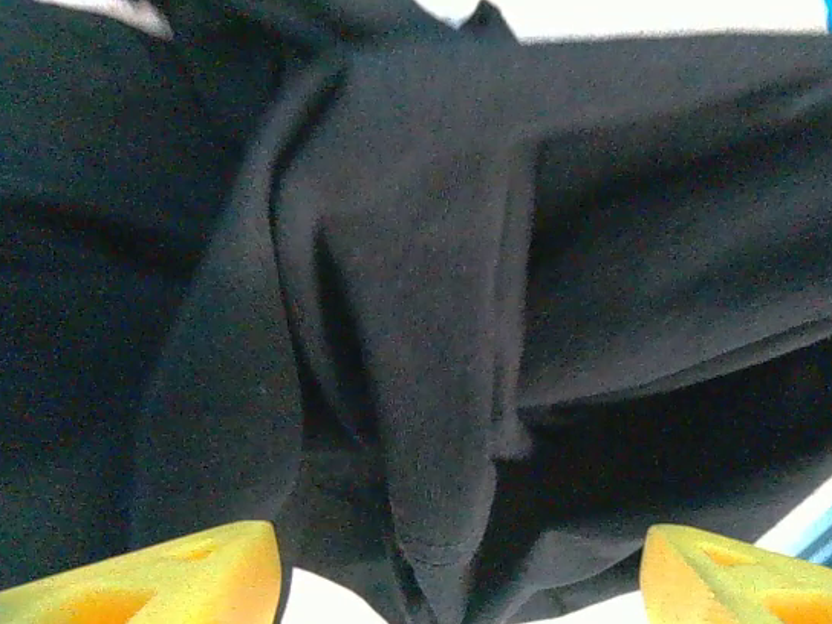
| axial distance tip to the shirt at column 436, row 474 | 47 mm |
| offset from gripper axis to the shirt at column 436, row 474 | 6 mm left, 24 mm down |
